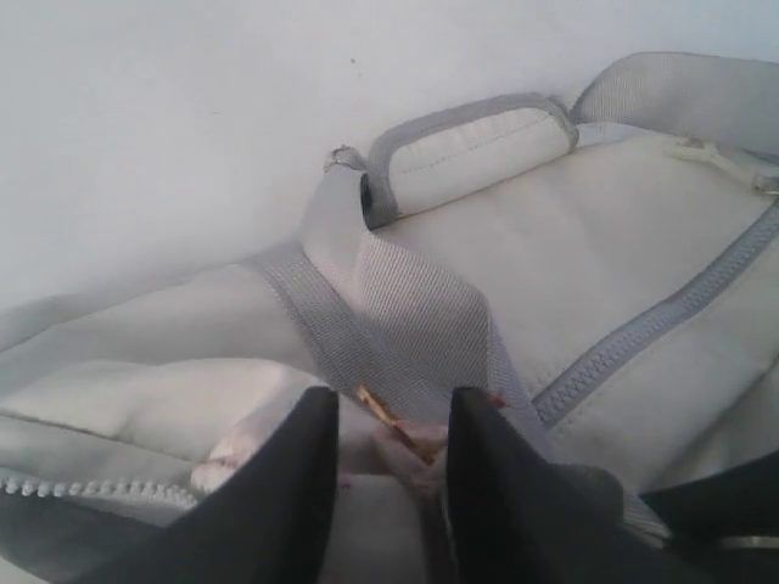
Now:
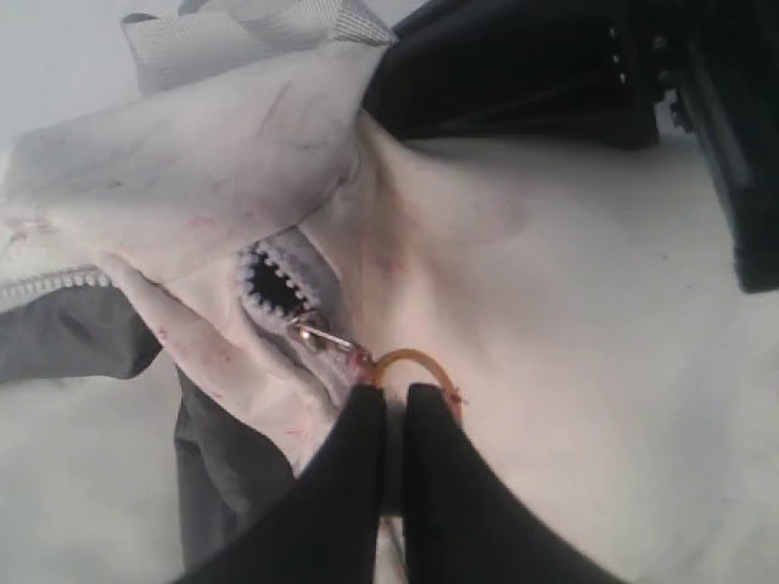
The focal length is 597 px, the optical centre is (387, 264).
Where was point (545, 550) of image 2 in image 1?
on the gripper
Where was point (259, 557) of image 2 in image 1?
on the gripper
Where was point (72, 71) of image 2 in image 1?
[233, 149]
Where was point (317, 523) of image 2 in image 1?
on the gripper
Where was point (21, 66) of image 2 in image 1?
[184, 123]
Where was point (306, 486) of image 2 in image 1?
on the gripper
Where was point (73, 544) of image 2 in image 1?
out of view
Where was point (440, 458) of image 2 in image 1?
on the gripper
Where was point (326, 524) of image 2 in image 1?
on the gripper
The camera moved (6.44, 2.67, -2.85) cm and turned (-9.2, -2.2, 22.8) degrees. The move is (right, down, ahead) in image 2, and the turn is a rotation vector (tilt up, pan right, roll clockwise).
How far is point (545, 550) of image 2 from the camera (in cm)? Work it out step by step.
In image 1: it moves with the camera, so can't triangulate
Estimated depth ≈ 6.7 cm
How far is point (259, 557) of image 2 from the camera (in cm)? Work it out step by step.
In image 1: it moves with the camera, so can't triangulate
Estimated depth ≈ 6.3 cm
